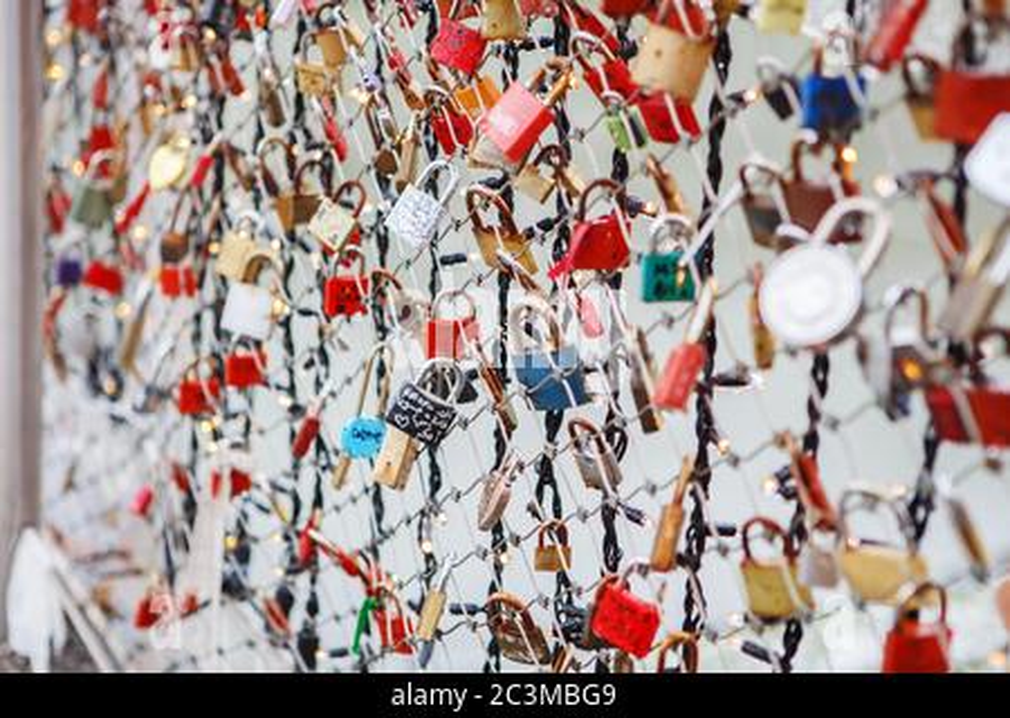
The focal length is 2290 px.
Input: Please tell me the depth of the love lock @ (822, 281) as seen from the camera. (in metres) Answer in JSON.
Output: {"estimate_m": 1.16}
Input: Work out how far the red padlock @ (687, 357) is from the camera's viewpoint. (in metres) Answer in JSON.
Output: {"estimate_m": 1.24}
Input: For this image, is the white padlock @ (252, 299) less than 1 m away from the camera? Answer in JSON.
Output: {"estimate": false}
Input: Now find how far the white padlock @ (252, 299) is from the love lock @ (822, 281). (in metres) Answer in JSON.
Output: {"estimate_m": 0.68}
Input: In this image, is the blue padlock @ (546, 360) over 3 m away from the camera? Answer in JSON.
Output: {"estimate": false}
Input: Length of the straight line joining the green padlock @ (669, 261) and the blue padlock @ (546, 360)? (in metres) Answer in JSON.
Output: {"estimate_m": 0.14}
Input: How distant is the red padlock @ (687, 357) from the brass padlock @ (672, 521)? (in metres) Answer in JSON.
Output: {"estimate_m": 0.10}
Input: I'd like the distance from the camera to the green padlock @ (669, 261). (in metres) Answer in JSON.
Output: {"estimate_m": 1.26}
